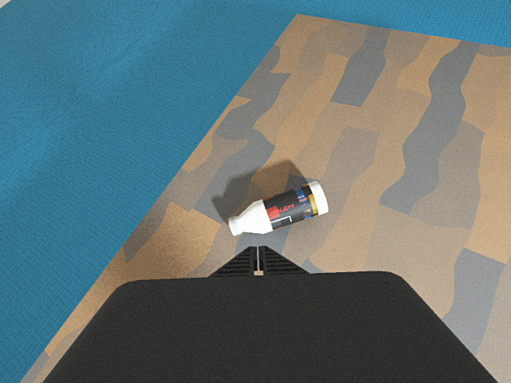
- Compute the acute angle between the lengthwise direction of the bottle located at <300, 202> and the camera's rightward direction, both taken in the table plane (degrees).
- About 16°.
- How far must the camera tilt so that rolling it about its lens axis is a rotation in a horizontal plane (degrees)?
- About 29°.
